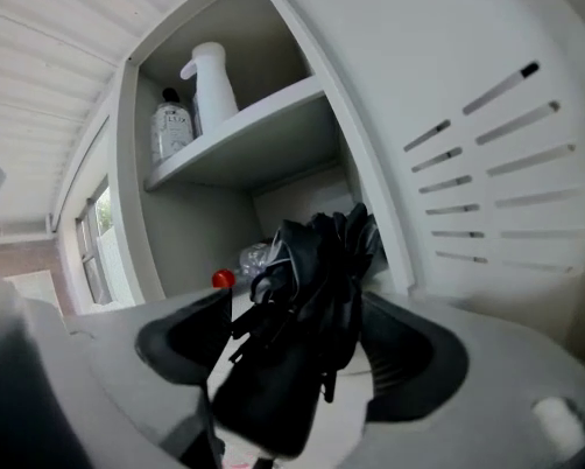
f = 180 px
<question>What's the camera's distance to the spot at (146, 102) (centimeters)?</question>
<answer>18.4 cm.</answer>
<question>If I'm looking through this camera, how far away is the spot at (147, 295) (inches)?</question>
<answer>6.4 in.</answer>
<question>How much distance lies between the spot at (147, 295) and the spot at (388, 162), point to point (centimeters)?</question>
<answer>25.2 cm.</answer>
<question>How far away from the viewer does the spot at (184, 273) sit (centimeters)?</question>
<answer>23.8 cm.</answer>
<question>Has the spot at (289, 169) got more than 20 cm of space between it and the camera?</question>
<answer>Yes.</answer>
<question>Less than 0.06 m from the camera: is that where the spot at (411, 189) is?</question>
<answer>No.</answer>
